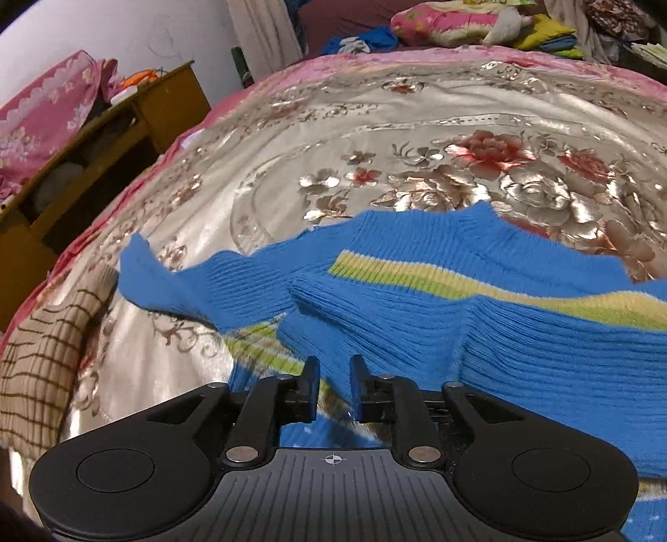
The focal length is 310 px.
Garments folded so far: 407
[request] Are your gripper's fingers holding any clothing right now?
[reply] No, the gripper's fingers are open and empty.
[request] Estimate the depth separation of the wooden cabinet located at column 104, row 138 relative to the spot at pixel column 365, row 219. I need it in inches.
[reply] 23.6 inches
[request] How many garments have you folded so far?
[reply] I have folded 407 garments so far.
[request] What distance separates the spot at pixel column 234, row 137 from the spot at pixel column 365, row 219? I need it in inches.
[reply] 18.5 inches
[request] How far is the folded sleeve located at column 417, row 317 from the wooden cabinet located at column 104, row 138? I need it in inches.
[reply] 51.6 inches
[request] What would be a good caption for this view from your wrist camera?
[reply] A black gripper faces a blue knit sweater lying on a shiny floral bedspread.
[request] Now find how far the spot at pixel column 269, row 99 is from the spot at pixel column 99, row 406. I need it in inches.
[reply] 32.3 inches
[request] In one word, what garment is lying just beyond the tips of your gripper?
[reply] Sweater
